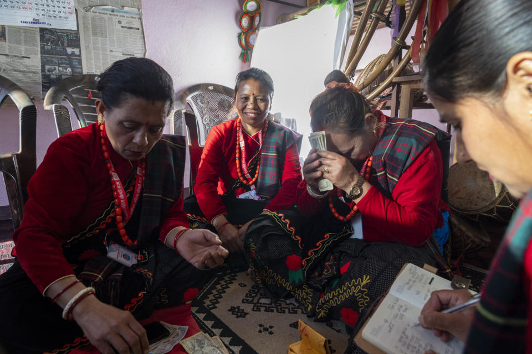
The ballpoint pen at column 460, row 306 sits 718 millimeters from the camera.
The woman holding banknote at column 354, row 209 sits 1303 millimeters from the camera.
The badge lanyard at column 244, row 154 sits 1751 millimeters from the camera.
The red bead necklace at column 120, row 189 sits 1154 millimeters from the camera.
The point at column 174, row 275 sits 1205 millimeters from the camera.
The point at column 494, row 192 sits 1903 millimeters from the camera.
